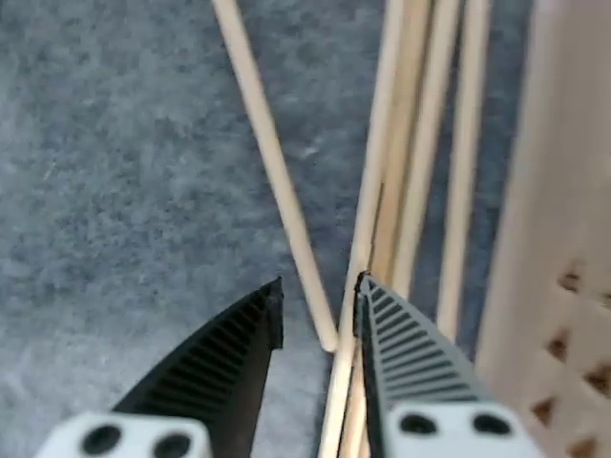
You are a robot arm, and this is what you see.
Prompt: If I drew a straight line from the surface at (428, 286) to the surface at (382, 272), how long would it be?
Response: 1.4cm

Prompt: Could you check if the surface at (382, 272) is closer to the camera than 25cm?
(a) Yes
(b) No
Response: (a)

Prompt: If I'm looking through this camera, how far away is the surface at (291, 169)?
(a) 13.1cm
(b) 50.5cm
(c) 25.7cm
Response: (a)

Prompt: what depth is the surface at (414, 233) at
(a) 13.0cm
(b) 6.1cm
Response: (a)

Prompt: Please tell me the depth of the surface at (428, 286) as seen from the camera.
(a) 13.1cm
(b) 8.6cm
(c) 5.7cm
Response: (a)

Prompt: Tell me the distance between the surface at (401, 290) and the surface at (414, 233).
Response: 1.8cm

